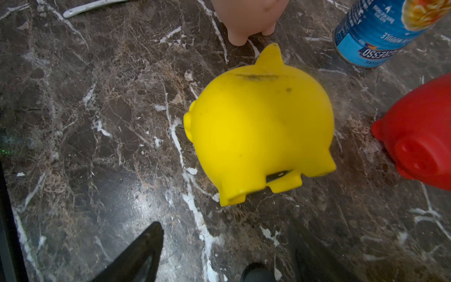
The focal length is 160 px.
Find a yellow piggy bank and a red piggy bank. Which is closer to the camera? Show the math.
Yellow piggy bank: pixel (259, 119), depth ≈ 9.7 cm
Red piggy bank: pixel (406, 133), depth ≈ 14.7 cm
Comparison: 9.7 < 14.7
Closer to the camera: yellow piggy bank
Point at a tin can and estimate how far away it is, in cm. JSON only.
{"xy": [379, 25], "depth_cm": 18.1}
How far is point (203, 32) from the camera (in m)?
0.234
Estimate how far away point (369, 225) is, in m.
0.173
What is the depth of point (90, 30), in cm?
22.9
